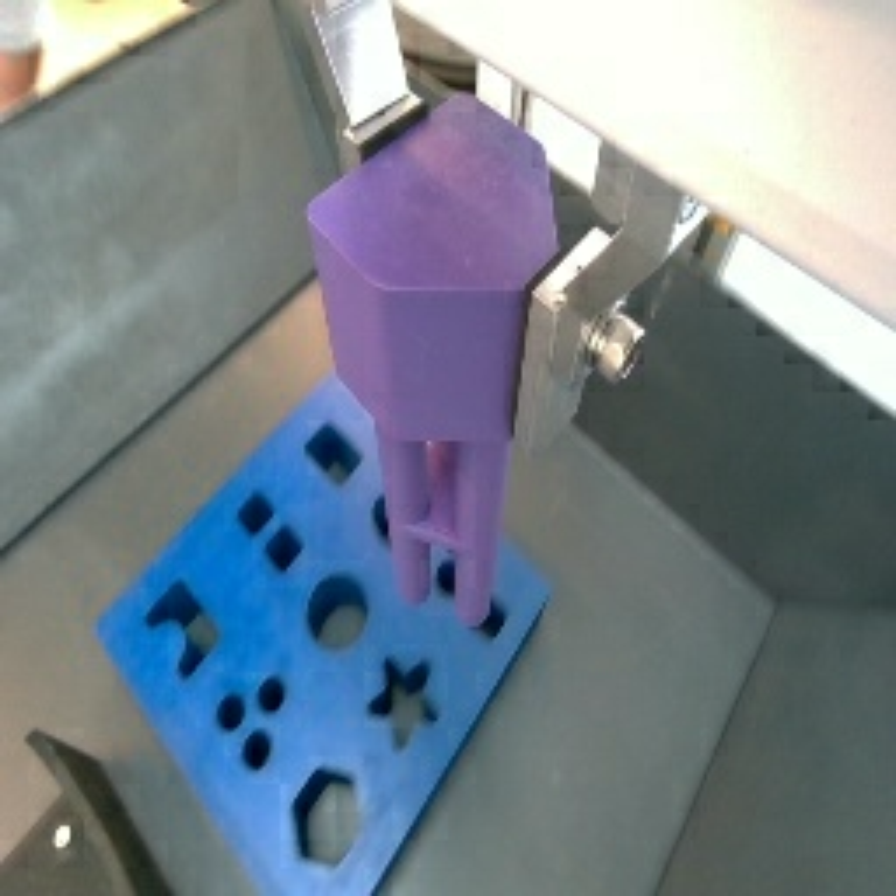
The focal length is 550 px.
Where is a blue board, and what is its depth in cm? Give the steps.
Position in the image: (316, 715)
Opposite edges: (184, 528), (444, 773)
Span in pixels = √((444 - 184)² + (773 - 528)²) = 357 px
Physical span ≈ 22.8 cm
Depth = focal length × physical span / span in pixels = 550 × 22.8 / 357 = 35.1 cm
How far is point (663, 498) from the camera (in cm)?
47.1
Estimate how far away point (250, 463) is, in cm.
42.6
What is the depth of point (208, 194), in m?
0.520
